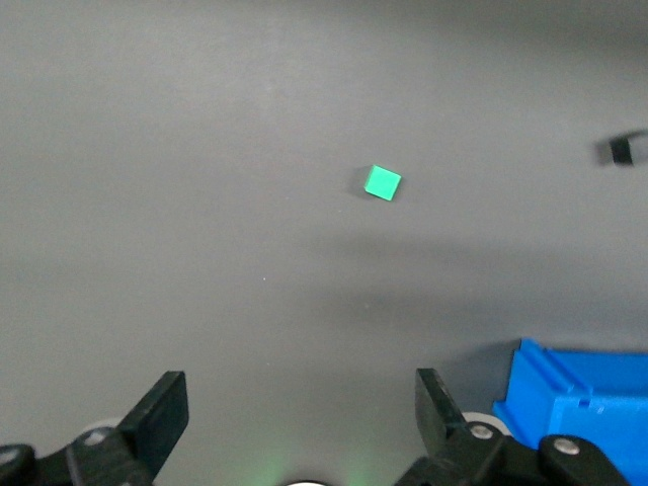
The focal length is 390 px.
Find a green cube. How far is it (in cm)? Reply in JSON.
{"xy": [383, 181], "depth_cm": 52.1}
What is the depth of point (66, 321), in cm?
61.0
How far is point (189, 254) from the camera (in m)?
0.579
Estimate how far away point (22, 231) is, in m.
0.574
